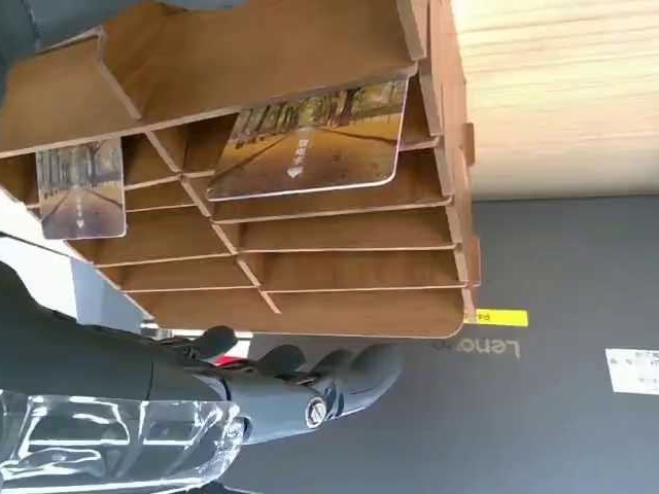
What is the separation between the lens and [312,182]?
0.111 m

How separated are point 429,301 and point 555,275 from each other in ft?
0.569

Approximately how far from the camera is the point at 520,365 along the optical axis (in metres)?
0.319

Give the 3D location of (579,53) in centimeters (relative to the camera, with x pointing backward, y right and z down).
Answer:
(-23.2, 12.4, -9.7)

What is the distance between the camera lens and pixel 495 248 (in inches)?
14.38

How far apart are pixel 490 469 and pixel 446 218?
0.201 m

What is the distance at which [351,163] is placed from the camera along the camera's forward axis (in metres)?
0.111

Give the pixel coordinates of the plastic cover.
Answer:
(111,437)

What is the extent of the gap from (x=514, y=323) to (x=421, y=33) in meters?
0.267

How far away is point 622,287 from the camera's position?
13.00 inches

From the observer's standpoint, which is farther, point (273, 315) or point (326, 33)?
point (273, 315)

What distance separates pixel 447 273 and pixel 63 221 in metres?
0.175

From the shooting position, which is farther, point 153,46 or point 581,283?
point 581,283

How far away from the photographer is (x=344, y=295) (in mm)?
233

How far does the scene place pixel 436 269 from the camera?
0.197 meters

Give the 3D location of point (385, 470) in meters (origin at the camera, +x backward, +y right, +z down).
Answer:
(-0.304, 0.038, 0.153)

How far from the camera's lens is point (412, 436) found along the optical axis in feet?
1.020

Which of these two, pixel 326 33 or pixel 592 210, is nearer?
pixel 326 33
